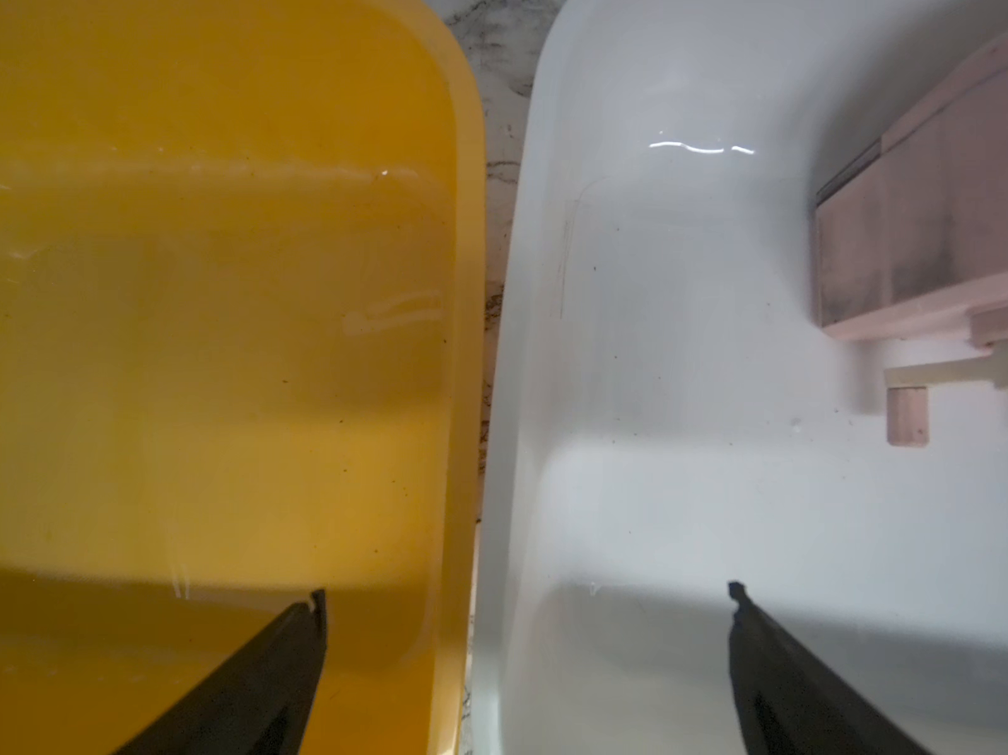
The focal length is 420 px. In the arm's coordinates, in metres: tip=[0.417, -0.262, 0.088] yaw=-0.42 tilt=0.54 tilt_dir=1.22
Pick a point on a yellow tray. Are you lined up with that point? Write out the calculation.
Yellow tray: at (192, 183)
Where the gripper would land: (516, 606)
Error right in the image ≈ -0.141 m
Error up in the image ≈ 0.137 m
Image right, in the arm's axes = (cos(yaw), sin(yaw)) = (cos(-0.42), sin(-0.42)) = (0.913, -0.408)
Image up, in the arm's axes = (-sin(yaw), cos(yaw)) = (0.408, 0.913)
Move = error right × image right + error up × image up = -0.141 × (0.913, -0.408) + 0.137 × (0.408, 0.913) = (-0.073, 0.183) m
Goal = tip + move = (0.417, -0.262) + (-0.073, 0.183) = (0.344, -0.079) m
Length of the move = √((-0.073)² + 0.183²) = 0.197 m
Lined up (within 0.02 m)? 0.197 ≥ 0.02, so no
